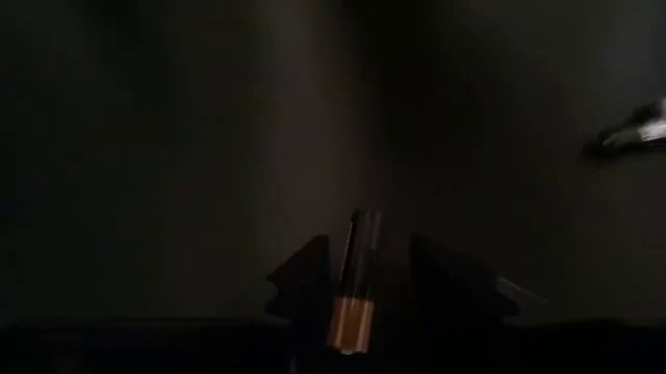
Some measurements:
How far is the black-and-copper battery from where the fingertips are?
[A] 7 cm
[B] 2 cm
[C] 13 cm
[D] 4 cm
[B] 2 cm
